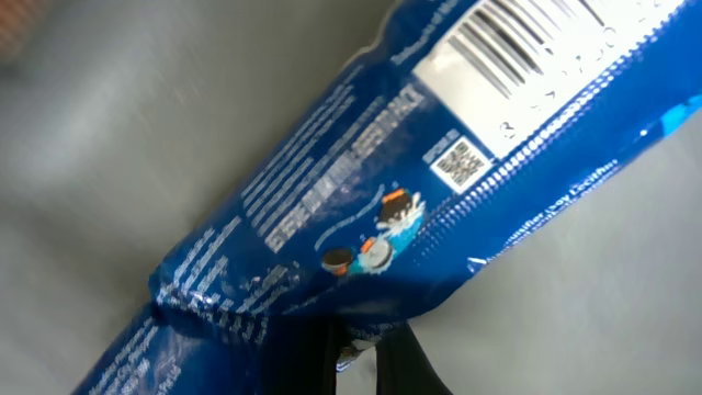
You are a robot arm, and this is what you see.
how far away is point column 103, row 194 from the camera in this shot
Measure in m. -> 0.098 m
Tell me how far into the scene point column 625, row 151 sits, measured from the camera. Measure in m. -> 0.064 m
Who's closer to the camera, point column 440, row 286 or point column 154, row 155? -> point column 440, row 286
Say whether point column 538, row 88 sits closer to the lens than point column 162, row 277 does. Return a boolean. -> true
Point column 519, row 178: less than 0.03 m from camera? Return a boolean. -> false
